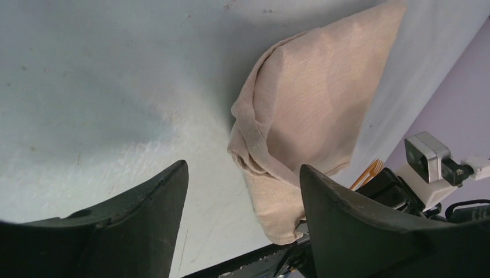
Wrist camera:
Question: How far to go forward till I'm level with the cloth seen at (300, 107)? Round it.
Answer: The cloth seen at (300, 107) is 0.08 m ahead.

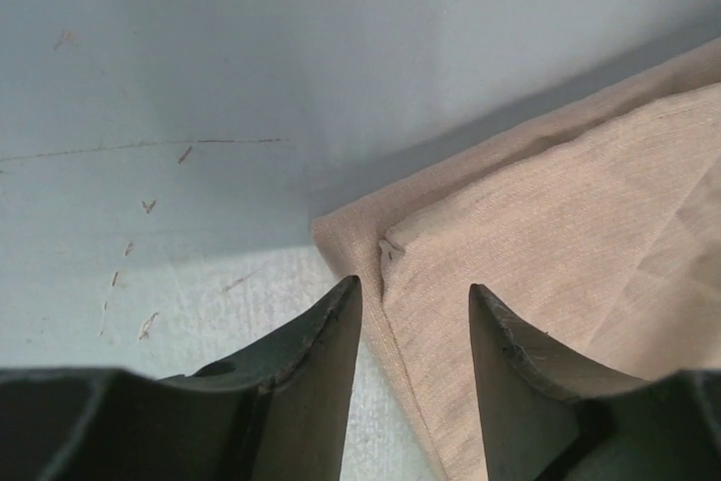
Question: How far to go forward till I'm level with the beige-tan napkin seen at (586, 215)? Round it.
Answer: The beige-tan napkin seen at (586, 215) is 0.06 m ahead.

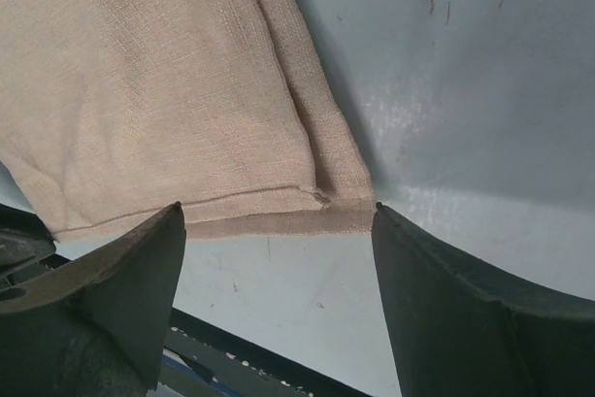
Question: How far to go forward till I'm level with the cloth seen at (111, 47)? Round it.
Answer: The cloth seen at (111, 47) is 0.08 m ahead.

